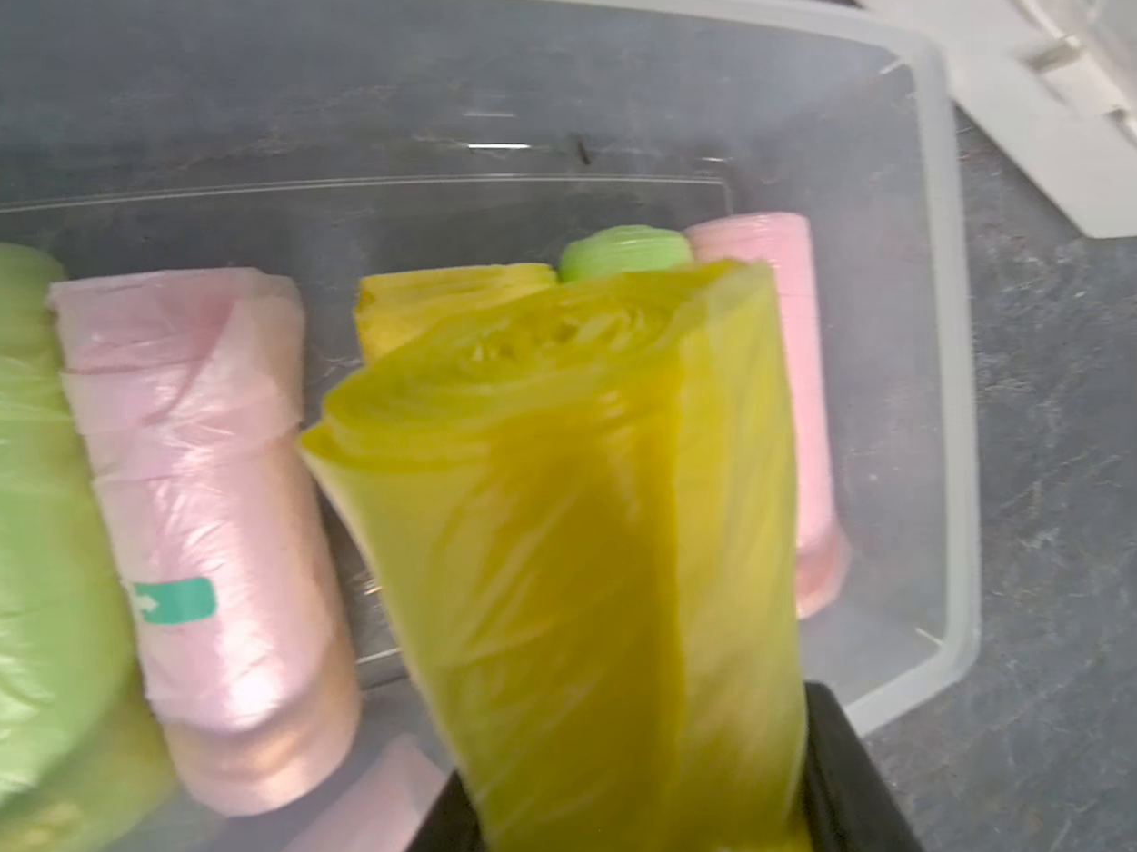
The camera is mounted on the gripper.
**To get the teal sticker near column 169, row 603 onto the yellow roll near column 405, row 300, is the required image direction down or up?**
up

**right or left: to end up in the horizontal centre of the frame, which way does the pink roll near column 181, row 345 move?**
right

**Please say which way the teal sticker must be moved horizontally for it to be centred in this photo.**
right

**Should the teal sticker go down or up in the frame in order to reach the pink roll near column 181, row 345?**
up

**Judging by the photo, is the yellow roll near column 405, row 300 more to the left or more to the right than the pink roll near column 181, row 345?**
right

